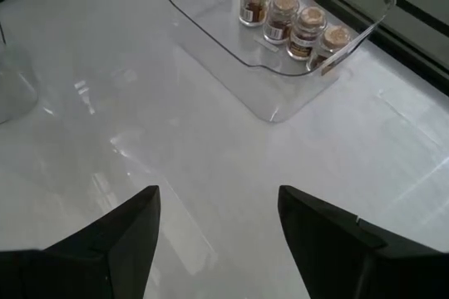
**vertical gripper-frame offset to the spice jar at (309, 25), in metres?**
up: 0.085 m

**Should the jaws be shifted right to match up with the spice jar at (309, 25)? Answer yes or no.**
yes

**would 0.1 m of forward travel leave the gripper short of the spice jar at (309, 25)
Answer yes or no.**
yes

